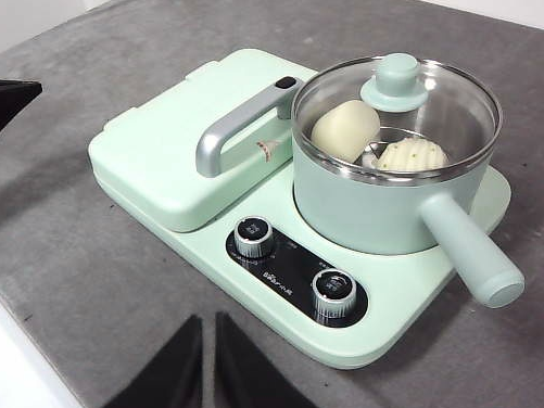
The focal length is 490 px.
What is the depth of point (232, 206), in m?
0.468
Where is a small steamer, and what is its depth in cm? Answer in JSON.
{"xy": [393, 187], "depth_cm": 35.3}
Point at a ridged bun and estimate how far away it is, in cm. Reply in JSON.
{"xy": [412, 154], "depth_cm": 38.2}
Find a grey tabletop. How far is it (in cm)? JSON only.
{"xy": [123, 281], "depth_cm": 49.0}
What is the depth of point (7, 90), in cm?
50.5
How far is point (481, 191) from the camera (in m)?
0.440
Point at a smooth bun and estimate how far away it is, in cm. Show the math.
Pixel: (344, 129)
Edges: (326, 112), (365, 146)
Span in the image = √((365 − 326)² + (146 − 112)²) = 52 px
Actual span ≈ 4.3 cm
Distance from the camera = focal length × actual span ÷ span in the image = 490 × 4.3 ÷ 52 = 40.5 cm
